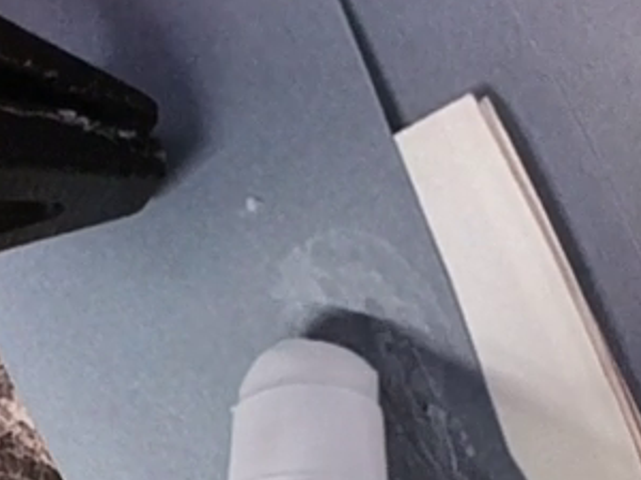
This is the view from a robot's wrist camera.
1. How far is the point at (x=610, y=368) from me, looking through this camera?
About 92 millimetres
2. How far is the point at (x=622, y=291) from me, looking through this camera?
About 91 millimetres
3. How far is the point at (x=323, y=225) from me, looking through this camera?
About 104 millimetres
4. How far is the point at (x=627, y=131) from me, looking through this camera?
About 88 millimetres
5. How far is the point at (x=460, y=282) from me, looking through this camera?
About 97 millimetres
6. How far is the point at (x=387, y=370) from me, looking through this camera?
About 104 millimetres
